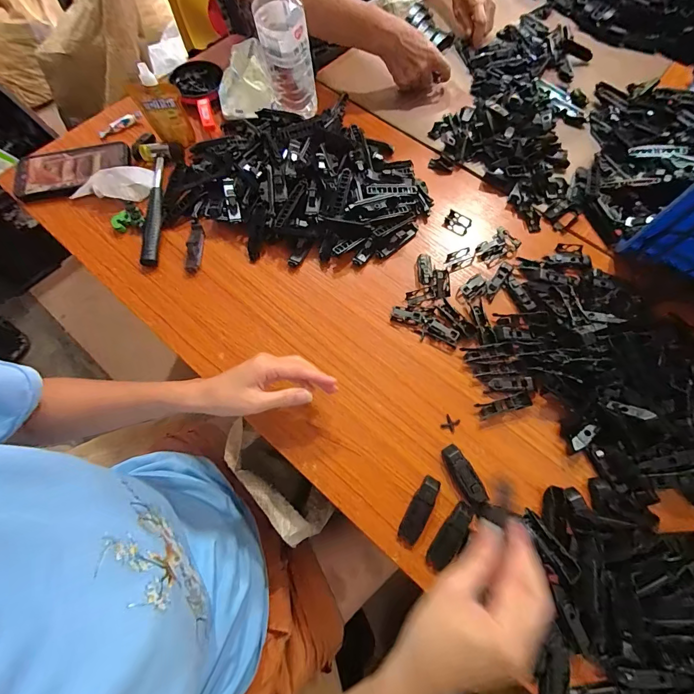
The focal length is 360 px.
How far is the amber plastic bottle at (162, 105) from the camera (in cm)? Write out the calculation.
Opposite edges: (137, 64), (187, 147)
Real size ≈ 14.8 cm
Size in pixels = sqrt((187 - 137)^2 + (147 - 64)^2) = 97 px
Distance from the camera = focal length * real size / size in pixels = 360 * 14.8 / 97 = 54.9 cm
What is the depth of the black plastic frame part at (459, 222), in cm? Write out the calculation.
Opposite edges: (445, 217), (468, 229)
Real size ≈ 4.0 cm
Size in pixels = sqrt((468 - 445)^2 + (229 - 217)^2) = 26 px
Distance from the camera = focal length * real size / size in pixels = 360 * 4.0 / 26 = 55.4 cm
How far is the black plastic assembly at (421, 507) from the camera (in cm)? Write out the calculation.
Opposite edges: (434, 478), (403, 544)
Real size ≈ 7.8 cm
Size in pixels = sqrt((434 - 403)^2 + (544 - 478)^2) = 73 px
Distance from the camera = focal length * real size / size in pixels = 360 * 7.8 / 73 = 38.5 cm
